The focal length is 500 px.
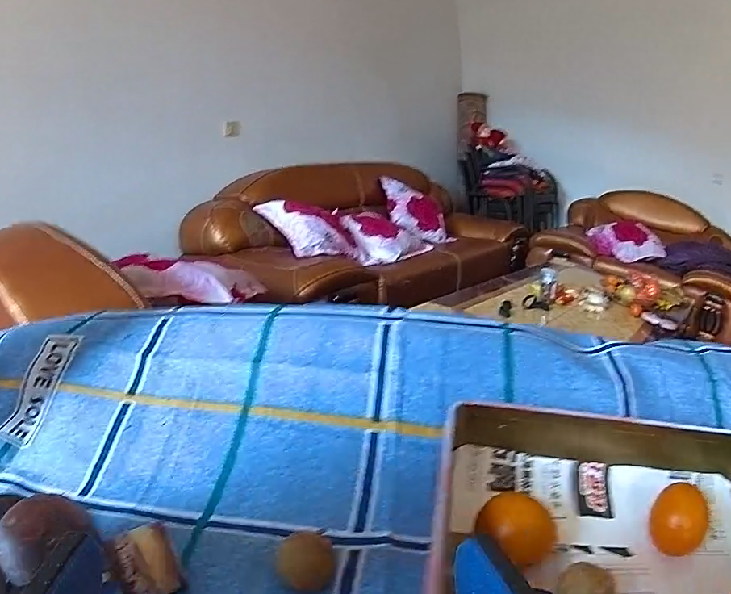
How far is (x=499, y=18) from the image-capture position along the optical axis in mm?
3987

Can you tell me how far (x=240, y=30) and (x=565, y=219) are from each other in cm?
292.6

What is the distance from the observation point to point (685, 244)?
292.8 centimetres

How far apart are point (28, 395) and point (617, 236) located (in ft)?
11.266

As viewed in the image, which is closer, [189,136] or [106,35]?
[106,35]

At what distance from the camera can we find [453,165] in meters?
4.313

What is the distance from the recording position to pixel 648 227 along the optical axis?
3.228 meters

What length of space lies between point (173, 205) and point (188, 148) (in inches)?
12.79

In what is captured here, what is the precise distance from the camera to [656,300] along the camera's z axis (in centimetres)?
170.8

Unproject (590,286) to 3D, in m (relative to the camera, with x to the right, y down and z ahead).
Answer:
(0.915, -0.081, 1.879)

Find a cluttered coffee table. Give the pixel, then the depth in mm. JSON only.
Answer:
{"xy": [570, 310], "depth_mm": 1628}

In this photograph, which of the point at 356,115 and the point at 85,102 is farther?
the point at 356,115

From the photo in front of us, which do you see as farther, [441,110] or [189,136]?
[441,110]

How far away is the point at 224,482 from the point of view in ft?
0.800

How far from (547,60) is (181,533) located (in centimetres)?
460.6

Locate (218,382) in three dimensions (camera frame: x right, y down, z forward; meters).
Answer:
(-0.092, 0.053, 0.296)

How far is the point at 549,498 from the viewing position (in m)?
0.238

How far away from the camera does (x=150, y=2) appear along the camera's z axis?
210.1 centimetres
